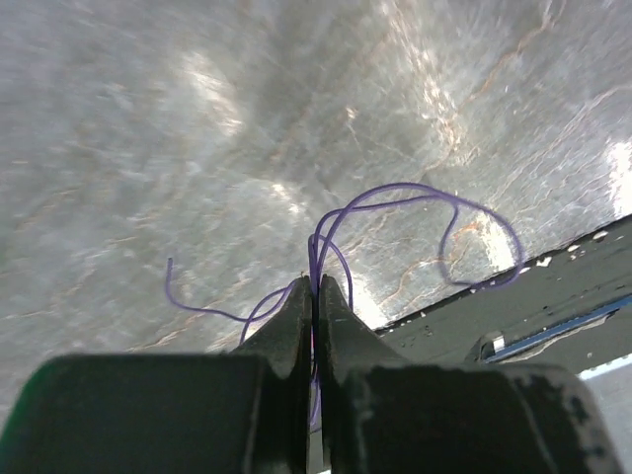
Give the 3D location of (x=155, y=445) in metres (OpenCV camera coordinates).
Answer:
(-0.013, 0.016, 0.029)

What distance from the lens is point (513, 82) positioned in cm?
16.3

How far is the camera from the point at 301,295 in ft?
0.411

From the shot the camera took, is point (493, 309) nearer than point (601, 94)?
No

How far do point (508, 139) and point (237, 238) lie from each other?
5.39 inches

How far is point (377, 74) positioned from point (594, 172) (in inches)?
4.79

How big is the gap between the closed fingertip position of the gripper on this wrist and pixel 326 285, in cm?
1.3

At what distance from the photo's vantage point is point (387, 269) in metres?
0.212

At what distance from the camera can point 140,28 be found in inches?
5.61

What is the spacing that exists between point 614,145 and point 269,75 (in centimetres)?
16.5

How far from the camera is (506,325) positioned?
241 mm

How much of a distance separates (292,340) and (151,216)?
0.127 m

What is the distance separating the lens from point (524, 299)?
0.231m

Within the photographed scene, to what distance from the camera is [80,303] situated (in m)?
0.209

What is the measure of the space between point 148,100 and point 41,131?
0.048m

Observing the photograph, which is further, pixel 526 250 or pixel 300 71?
pixel 526 250

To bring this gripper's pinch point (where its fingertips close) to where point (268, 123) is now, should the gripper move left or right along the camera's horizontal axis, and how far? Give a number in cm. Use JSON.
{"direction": "left", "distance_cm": 2.1}

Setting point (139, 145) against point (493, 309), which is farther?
point (493, 309)

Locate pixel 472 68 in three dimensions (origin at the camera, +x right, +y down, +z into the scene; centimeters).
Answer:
(6.2, -7.0, 15.9)

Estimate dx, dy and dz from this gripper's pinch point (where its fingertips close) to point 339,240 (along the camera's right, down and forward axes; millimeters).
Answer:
(11, -18, 51)

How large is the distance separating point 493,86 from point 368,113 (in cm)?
5.4

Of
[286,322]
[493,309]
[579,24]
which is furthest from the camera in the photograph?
[493,309]

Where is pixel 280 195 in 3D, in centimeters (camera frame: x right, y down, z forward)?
(-2.0, -2.0, 18.4)

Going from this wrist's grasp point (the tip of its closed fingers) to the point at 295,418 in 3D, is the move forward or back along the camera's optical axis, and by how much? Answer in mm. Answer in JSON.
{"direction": "back", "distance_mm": 96}

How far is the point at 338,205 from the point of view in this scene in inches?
7.43

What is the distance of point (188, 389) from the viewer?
0.032m

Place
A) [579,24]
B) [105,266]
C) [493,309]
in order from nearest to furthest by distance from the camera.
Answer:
[579,24] < [105,266] < [493,309]
